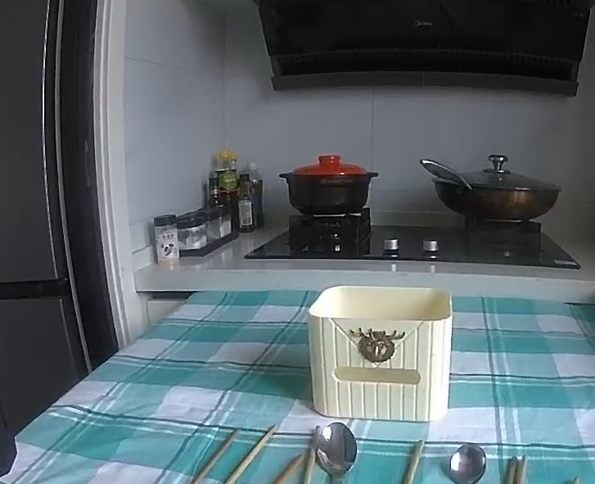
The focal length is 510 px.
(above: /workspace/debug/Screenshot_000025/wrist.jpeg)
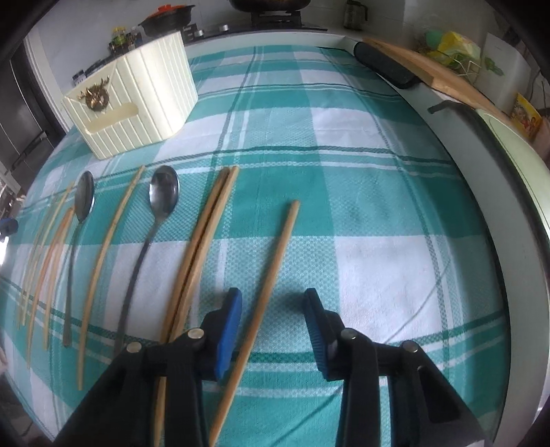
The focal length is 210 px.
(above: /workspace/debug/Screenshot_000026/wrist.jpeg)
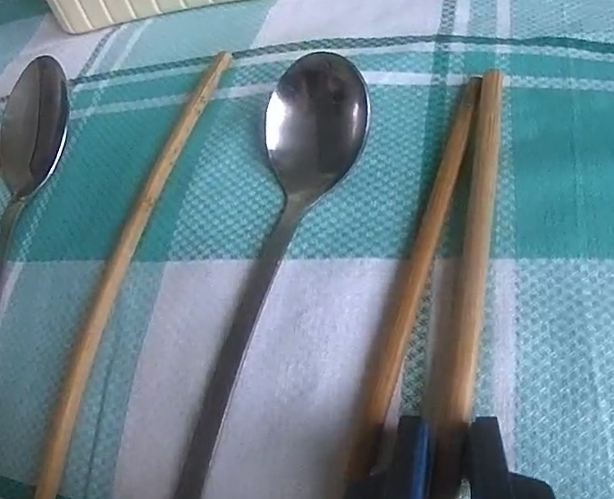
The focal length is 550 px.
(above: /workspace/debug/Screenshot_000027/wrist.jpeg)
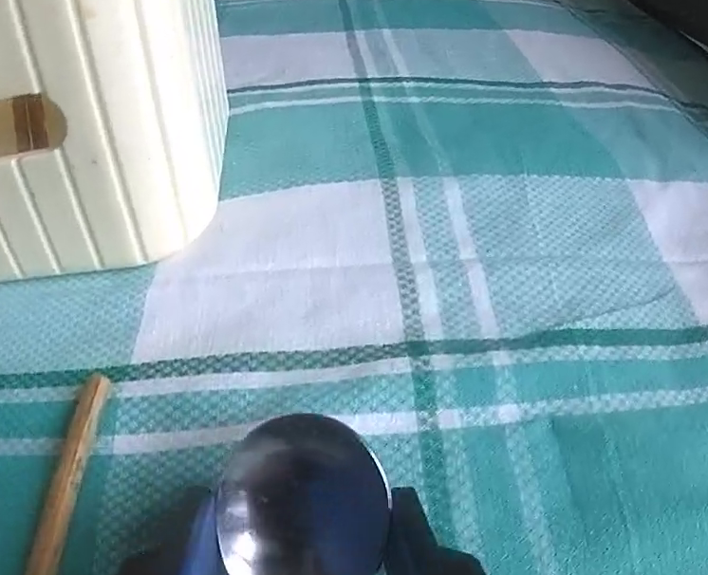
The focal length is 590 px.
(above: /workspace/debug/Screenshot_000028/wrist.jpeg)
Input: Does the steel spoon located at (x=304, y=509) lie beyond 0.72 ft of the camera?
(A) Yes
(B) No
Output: (B) No
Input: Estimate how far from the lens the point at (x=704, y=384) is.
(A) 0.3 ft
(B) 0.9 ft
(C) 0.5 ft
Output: (C) 0.5 ft
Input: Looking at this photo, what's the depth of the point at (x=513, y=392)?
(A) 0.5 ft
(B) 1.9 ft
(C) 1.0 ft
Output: (A) 0.5 ft
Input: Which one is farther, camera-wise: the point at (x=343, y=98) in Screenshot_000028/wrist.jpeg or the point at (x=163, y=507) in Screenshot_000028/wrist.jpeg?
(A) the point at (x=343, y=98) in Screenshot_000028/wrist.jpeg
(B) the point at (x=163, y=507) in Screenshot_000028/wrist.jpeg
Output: (A) the point at (x=343, y=98) in Screenshot_000028/wrist.jpeg
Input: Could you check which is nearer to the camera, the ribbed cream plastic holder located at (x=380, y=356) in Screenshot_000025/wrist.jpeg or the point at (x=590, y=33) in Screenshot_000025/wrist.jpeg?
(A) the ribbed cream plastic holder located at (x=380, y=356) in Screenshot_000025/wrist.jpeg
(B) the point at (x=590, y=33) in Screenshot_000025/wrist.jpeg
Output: (A) the ribbed cream plastic holder located at (x=380, y=356) in Screenshot_000025/wrist.jpeg
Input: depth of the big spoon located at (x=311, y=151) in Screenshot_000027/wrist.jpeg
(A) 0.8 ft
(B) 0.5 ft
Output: (B) 0.5 ft
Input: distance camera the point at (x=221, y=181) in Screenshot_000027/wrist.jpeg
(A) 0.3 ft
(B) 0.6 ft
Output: (B) 0.6 ft
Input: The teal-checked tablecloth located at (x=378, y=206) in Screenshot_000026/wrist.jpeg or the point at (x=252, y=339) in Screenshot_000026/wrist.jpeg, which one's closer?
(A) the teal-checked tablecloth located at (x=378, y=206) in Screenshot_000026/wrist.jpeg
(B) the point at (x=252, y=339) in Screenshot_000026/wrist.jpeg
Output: (B) the point at (x=252, y=339) in Screenshot_000026/wrist.jpeg
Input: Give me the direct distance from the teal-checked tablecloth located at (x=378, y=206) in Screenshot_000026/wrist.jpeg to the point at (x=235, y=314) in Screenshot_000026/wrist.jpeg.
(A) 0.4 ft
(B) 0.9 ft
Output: (A) 0.4 ft
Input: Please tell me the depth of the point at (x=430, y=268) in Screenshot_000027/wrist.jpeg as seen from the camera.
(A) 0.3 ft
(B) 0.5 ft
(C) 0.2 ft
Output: (B) 0.5 ft
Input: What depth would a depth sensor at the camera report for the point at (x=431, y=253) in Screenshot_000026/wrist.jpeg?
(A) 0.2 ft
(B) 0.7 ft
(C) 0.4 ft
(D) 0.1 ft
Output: (C) 0.4 ft
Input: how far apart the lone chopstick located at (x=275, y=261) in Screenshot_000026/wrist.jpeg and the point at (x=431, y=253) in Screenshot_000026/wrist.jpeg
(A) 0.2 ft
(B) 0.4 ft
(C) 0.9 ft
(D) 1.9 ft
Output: (B) 0.4 ft
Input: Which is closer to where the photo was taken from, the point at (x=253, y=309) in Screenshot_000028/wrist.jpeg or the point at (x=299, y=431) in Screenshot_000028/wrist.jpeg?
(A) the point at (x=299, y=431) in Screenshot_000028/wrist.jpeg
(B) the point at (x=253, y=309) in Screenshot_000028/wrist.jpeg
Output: (A) the point at (x=299, y=431) in Screenshot_000028/wrist.jpeg
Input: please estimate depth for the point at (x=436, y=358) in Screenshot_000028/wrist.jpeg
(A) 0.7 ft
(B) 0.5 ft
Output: (B) 0.5 ft
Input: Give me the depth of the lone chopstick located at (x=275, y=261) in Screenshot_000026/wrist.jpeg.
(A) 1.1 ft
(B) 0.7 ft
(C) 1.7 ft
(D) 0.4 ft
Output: (D) 0.4 ft
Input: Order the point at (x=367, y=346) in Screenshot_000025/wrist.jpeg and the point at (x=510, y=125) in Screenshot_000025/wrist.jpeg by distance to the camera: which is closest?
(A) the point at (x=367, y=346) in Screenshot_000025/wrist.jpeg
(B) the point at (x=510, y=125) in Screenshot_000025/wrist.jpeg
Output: (A) the point at (x=367, y=346) in Screenshot_000025/wrist.jpeg
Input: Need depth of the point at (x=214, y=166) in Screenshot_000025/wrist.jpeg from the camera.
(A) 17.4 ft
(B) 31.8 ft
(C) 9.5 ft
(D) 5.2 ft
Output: (D) 5.2 ft
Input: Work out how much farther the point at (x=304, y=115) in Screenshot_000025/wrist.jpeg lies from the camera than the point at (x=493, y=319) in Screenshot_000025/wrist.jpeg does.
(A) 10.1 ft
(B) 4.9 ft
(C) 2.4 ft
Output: (C) 2.4 ft
